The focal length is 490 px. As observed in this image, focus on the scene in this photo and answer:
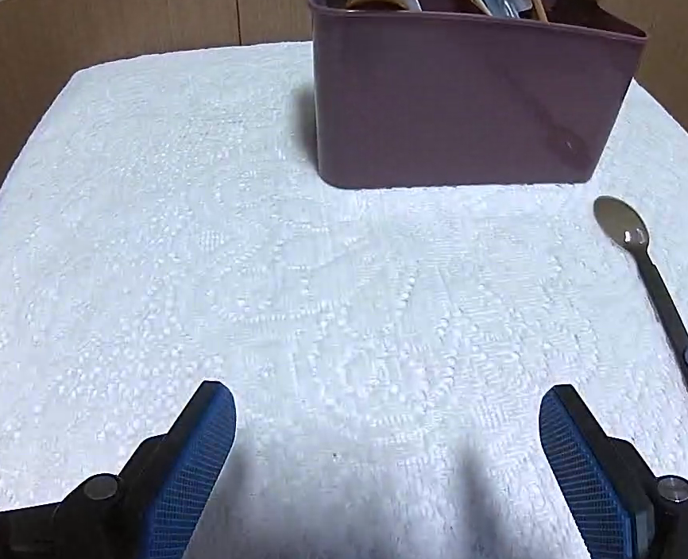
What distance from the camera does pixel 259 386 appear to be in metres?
0.192

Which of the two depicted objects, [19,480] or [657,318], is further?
[657,318]

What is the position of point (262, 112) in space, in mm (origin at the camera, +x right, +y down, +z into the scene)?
(-59, -117, 328)

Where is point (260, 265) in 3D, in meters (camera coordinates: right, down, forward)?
(-0.040, -0.007, 0.234)

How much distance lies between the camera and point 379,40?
20.3 cm

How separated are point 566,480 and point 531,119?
8.20 inches

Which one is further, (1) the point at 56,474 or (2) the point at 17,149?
(2) the point at 17,149

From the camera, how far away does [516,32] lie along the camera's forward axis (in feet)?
0.663

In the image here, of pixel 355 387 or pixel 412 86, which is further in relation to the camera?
pixel 412 86

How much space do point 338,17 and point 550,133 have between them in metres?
0.139

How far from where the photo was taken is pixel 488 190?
0.276 m

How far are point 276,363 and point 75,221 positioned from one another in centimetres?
15.4

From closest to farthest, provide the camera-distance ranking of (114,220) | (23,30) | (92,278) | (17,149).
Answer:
(92,278) < (114,220) < (23,30) < (17,149)

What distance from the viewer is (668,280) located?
23.0cm

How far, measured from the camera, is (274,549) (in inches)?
5.89

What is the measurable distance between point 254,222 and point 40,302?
0.123m

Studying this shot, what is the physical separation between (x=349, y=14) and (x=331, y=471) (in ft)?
0.618

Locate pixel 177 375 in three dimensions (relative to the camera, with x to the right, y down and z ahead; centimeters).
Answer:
(-7.0, 4.1, 19.4)

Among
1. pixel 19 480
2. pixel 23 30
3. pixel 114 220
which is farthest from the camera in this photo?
pixel 23 30

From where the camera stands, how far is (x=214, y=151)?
29.6 cm

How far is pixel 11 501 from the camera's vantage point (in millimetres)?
150

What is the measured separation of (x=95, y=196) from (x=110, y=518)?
24.6cm

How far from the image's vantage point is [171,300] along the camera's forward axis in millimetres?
220
